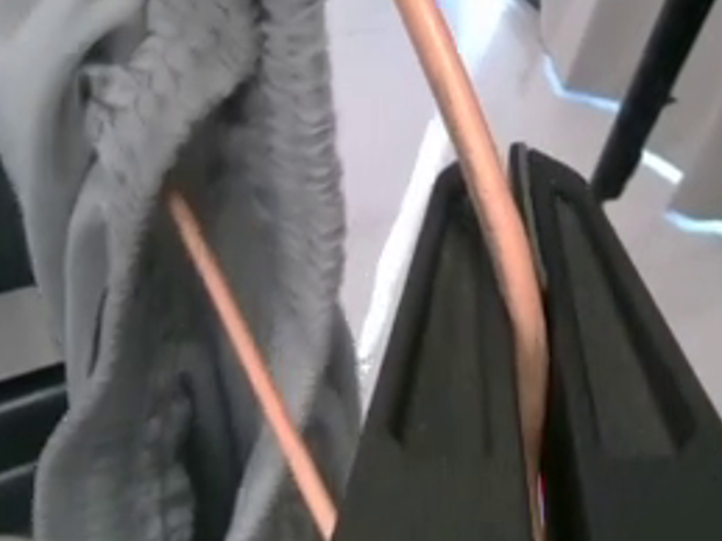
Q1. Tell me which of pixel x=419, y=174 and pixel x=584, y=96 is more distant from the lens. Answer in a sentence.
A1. From the camera's viewpoint, the farther of pixel x=419, y=174 and pixel x=584, y=96 is pixel x=584, y=96.

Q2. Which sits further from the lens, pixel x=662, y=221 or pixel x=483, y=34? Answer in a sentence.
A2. Of pixel x=483, y=34 and pixel x=662, y=221, the more distant from the viewpoint is pixel x=483, y=34.

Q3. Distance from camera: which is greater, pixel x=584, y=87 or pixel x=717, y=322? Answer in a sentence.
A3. Of pixel x=584, y=87 and pixel x=717, y=322, the one sitting further away is pixel x=584, y=87.

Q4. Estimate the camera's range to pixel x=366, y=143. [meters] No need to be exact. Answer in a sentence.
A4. Relative to the camera, pixel x=366, y=143 sits at a depth of 1.7 m.

